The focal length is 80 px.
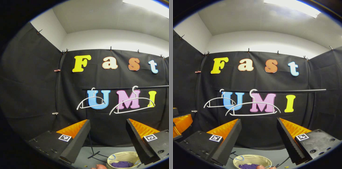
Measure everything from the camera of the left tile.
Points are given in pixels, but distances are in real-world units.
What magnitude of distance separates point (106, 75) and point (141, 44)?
1.399 meters

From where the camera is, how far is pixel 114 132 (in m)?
0.840

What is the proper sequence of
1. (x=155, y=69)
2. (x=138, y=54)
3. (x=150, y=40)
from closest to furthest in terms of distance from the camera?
(x=155, y=69) < (x=138, y=54) < (x=150, y=40)

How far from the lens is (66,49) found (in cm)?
126.5

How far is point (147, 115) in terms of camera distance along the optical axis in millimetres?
741

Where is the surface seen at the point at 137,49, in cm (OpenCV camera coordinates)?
(94.0, -80.0, 101.1)

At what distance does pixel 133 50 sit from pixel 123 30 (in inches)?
46.77

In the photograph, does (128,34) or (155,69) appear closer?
(155,69)

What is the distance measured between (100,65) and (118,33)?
1458mm

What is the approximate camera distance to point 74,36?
175.6 centimetres

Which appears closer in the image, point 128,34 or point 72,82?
point 72,82

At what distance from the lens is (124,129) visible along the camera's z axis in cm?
80.9

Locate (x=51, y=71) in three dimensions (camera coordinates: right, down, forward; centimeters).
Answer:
(-50.3, -20.3, 102.9)

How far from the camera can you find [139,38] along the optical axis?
1.217 meters

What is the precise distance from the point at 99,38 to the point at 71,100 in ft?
5.605

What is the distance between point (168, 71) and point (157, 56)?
38.6cm

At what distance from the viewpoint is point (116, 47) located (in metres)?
1.087

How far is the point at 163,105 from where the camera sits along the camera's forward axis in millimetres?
653

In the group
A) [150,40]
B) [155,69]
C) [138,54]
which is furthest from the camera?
[150,40]

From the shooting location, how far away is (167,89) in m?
0.639

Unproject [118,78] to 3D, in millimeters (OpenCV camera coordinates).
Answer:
(469, -98, 965)

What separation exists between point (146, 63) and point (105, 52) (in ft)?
2.377

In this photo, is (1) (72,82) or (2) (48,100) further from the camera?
(1) (72,82)
